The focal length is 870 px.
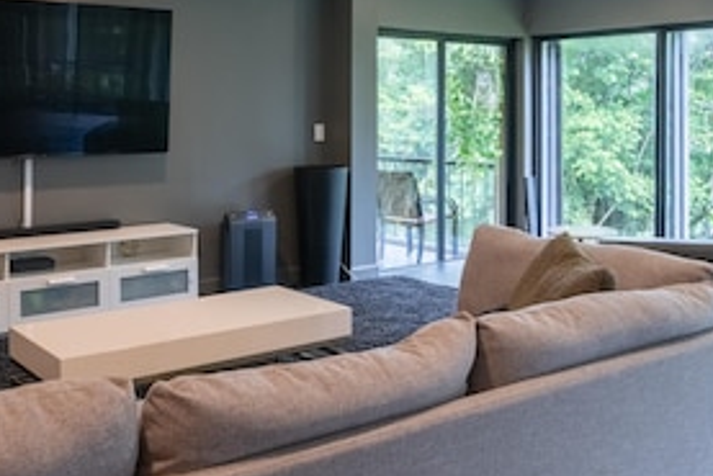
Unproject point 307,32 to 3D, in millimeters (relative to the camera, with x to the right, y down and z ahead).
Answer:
(-368, -1556, 6459)

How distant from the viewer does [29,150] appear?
205 inches

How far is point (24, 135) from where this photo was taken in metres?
5.17

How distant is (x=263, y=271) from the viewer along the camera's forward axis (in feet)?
20.1

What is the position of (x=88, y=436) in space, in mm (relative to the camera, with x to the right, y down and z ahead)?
(-464, 338, 1570)

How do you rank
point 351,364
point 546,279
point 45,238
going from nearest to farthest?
point 351,364, point 546,279, point 45,238

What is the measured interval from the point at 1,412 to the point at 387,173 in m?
5.60

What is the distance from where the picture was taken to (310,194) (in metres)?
6.29

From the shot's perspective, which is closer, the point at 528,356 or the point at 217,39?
the point at 528,356

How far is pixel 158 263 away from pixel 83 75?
1.24 meters

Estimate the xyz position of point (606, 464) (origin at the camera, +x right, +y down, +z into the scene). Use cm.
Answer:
(65, 58, 233)

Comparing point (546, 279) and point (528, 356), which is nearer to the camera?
point (528, 356)

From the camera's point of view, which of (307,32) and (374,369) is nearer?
(374,369)

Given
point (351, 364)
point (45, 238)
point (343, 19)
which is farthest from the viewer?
point (343, 19)

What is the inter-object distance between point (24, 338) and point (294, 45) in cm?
347

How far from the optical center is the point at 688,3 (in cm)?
640

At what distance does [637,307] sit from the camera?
8.13 feet

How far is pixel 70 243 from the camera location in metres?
5.13

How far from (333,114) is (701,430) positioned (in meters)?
4.44

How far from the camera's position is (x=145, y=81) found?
5.61 metres

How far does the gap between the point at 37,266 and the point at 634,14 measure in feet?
15.7

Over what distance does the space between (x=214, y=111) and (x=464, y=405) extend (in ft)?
14.4

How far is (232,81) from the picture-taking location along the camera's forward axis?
613cm
